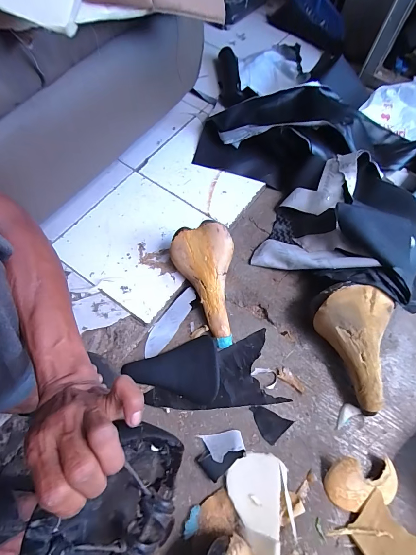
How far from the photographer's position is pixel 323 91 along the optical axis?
2.588 feet

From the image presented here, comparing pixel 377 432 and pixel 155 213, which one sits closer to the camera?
pixel 377 432

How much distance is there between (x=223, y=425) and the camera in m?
0.54

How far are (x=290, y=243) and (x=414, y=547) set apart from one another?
570 mm

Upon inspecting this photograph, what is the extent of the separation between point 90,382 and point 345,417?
0.47 meters

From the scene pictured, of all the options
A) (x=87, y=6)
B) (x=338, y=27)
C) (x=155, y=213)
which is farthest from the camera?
(x=338, y=27)

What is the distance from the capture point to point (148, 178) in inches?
30.08

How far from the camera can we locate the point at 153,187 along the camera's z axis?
75.1 centimetres

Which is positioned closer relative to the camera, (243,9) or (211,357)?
(211,357)

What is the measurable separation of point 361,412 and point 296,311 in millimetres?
220

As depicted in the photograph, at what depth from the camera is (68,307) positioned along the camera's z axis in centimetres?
35.1

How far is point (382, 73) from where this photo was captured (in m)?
1.01

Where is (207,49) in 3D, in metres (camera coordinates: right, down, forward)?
(-0.003, -0.797, 1.037)

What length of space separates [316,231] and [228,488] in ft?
1.82

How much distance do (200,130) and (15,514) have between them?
0.90 m

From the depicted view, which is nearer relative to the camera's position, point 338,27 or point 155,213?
point 155,213

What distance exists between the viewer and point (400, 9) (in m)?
0.87

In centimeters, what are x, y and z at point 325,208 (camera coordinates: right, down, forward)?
(27.9, -16.5, 70.5)

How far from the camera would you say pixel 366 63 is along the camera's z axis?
3.235ft

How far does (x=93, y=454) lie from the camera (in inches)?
8.45

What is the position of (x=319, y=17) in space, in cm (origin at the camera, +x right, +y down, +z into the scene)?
(39.4, -92.2, 105.2)

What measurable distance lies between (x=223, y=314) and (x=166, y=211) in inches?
11.80

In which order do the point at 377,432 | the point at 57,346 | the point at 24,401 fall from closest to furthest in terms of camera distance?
the point at 57,346 → the point at 24,401 → the point at 377,432
